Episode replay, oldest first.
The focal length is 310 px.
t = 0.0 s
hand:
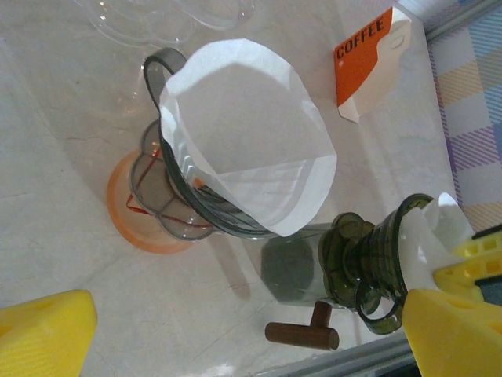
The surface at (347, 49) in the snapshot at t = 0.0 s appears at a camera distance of 49.7 cm.
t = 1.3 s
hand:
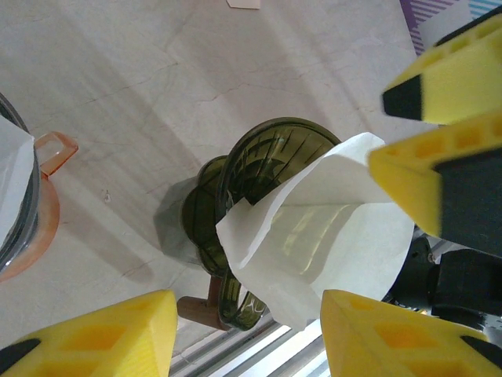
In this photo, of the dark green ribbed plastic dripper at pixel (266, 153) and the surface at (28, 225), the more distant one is the dark green ribbed plastic dripper at pixel (266, 153).
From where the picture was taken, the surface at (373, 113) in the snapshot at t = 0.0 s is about 56.1 cm away.
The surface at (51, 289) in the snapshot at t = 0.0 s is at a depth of 23.9 cm.
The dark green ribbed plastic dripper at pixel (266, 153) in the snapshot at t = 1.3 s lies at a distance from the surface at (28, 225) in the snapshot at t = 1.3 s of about 12.5 cm.
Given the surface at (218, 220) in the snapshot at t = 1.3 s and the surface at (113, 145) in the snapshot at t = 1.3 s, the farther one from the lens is the surface at (113, 145) in the snapshot at t = 1.3 s.
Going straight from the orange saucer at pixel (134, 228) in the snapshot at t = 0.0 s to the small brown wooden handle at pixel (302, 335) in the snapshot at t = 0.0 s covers 18.4 cm.
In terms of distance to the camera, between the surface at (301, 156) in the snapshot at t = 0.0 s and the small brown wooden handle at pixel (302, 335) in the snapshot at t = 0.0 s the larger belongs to the small brown wooden handle at pixel (302, 335) in the snapshot at t = 0.0 s.
